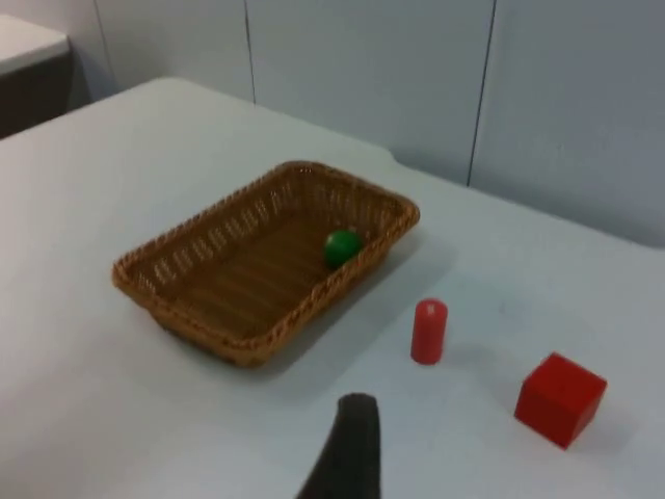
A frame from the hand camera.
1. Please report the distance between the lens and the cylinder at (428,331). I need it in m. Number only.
0.563
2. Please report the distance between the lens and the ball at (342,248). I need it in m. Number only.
0.661
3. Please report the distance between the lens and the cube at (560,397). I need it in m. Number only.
0.499
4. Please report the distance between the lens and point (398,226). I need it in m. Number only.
0.666
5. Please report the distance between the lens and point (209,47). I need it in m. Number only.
1.079
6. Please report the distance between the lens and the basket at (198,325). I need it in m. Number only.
0.545
